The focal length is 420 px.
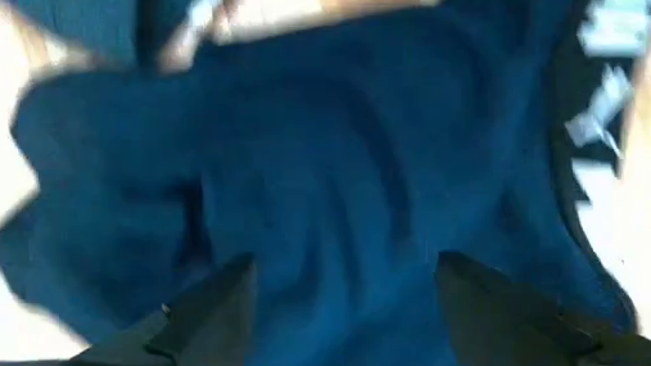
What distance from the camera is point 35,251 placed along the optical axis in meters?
0.151

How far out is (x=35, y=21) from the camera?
0.166 metres

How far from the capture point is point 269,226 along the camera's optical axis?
137 mm

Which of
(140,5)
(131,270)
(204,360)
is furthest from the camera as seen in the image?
(140,5)

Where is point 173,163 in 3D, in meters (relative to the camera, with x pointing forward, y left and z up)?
(0.150, 0.055, 0.007)

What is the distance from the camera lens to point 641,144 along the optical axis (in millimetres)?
177

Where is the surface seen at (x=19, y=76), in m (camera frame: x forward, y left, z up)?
(0.192, 0.145, 0.051)

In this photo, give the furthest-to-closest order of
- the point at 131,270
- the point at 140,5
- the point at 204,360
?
the point at 140,5 → the point at 131,270 → the point at 204,360

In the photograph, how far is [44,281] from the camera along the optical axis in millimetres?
148

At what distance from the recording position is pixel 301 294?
134 mm

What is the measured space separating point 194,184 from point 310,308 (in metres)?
0.059

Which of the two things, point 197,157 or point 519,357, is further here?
point 197,157

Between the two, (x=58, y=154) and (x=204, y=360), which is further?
(x=58, y=154)

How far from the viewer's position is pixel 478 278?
87mm

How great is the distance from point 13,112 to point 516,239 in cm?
22.8

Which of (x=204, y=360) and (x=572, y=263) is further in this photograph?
(x=572, y=263)

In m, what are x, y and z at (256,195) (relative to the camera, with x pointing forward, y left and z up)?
(0.140, 0.024, -0.004)

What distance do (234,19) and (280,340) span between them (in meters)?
0.142

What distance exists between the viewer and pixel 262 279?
136 millimetres

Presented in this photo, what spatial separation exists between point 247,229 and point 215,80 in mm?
61

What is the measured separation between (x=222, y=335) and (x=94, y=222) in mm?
102

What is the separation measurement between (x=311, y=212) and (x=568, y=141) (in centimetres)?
11.1

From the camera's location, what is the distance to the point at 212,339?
2.68 inches
